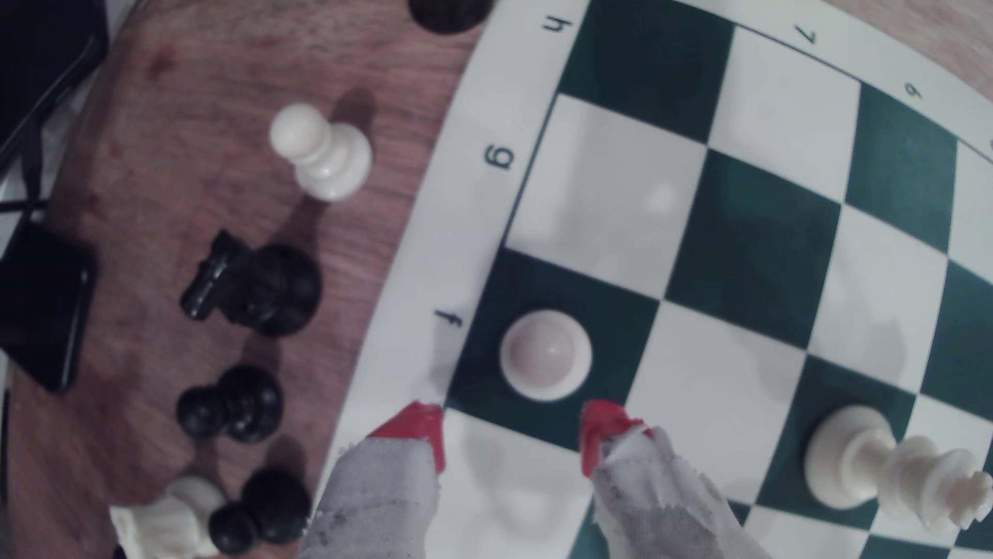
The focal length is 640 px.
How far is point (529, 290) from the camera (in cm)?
14.0
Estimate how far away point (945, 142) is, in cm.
13.8
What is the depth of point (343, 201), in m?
0.14
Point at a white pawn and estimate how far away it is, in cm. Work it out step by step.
Pixel: (545, 355)
Edge pixels: (512, 388), (578, 323)
Apparent size = sqrt((578 - 512)^2 + (388 - 323)^2) = 93 px
Real size ≈ 1.9 cm
Depth = focal length * real size / apparent size = 640 * 1.9 / 93 = 13.1 cm
